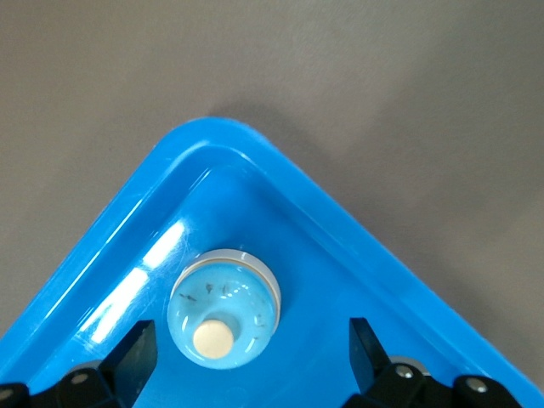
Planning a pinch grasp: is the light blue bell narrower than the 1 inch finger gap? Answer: No
